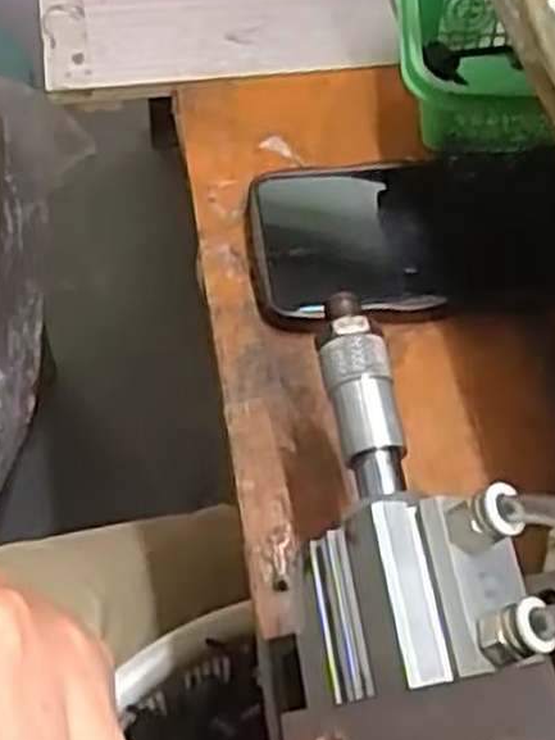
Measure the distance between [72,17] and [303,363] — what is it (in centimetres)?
23.5

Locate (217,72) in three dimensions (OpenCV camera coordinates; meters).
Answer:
(-0.031, -0.152, 0.494)

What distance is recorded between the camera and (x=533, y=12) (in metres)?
0.34

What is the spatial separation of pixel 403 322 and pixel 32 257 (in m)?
0.47

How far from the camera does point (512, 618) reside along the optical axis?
27.1 centimetres

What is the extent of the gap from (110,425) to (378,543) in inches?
31.55

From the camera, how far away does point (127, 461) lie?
1.06 metres

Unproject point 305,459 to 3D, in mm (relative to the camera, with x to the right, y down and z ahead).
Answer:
(11, 34, 397)

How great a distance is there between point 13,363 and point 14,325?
3.3 centimetres

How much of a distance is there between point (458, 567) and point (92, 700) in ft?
0.41

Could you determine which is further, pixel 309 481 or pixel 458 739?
pixel 309 481

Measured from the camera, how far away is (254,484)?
15.52 inches

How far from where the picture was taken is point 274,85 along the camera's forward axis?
0.49m

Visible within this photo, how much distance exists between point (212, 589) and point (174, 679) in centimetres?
5.7

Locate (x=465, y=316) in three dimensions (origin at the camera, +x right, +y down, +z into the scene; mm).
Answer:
(81, -24, 428)

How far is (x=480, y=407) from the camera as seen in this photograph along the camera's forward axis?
0.42 metres

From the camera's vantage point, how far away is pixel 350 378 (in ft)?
1.10

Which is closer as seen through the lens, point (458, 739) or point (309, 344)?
point (458, 739)

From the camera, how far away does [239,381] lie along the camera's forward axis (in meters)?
0.41

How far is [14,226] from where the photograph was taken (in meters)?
0.82
